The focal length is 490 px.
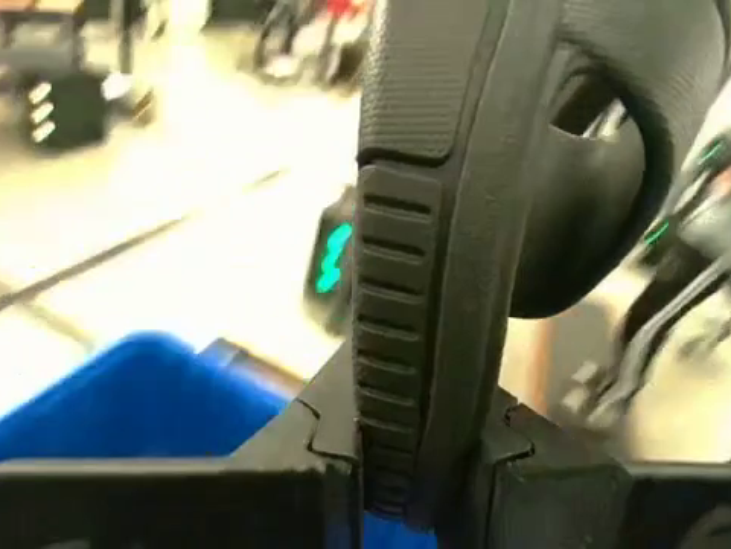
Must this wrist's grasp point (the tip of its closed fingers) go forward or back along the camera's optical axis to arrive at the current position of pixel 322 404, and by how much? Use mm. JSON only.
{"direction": "back", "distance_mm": 37}

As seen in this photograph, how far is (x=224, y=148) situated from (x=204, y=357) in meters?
3.660

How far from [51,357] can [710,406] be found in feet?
10.015

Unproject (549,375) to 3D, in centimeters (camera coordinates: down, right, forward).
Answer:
(45.9, 83.0, 224.3)

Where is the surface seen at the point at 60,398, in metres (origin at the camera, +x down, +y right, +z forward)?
(0.117, -0.288, 0.454)

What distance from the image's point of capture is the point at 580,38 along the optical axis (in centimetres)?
6.4

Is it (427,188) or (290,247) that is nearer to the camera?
(427,188)

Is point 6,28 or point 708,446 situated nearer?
point 708,446

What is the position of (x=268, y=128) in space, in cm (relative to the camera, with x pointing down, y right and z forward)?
(-133.2, -88.9, 450.5)

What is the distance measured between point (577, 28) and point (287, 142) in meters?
4.460

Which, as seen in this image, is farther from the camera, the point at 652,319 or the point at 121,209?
the point at 121,209

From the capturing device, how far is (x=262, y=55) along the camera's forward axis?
5.050m

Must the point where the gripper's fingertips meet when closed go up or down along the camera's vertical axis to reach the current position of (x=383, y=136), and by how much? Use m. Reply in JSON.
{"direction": "up", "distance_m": 0.037}

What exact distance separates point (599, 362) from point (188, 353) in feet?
7.519

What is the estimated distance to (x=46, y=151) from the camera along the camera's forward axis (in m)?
3.183

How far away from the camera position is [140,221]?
9.153 feet

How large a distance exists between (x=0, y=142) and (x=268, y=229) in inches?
74.41

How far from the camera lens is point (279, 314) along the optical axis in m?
2.376

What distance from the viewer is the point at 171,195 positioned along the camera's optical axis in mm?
3097

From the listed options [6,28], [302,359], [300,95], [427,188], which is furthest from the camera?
[300,95]

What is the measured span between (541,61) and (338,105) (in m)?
5.421

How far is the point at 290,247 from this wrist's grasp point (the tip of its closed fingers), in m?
2.845

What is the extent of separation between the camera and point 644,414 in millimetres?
2338

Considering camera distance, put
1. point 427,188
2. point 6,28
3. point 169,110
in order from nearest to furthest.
point 427,188, point 6,28, point 169,110

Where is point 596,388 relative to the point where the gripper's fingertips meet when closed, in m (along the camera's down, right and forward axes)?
(0.494, 1.036, 2.134)

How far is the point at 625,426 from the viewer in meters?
2.243

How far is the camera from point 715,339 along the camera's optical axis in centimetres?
293.2
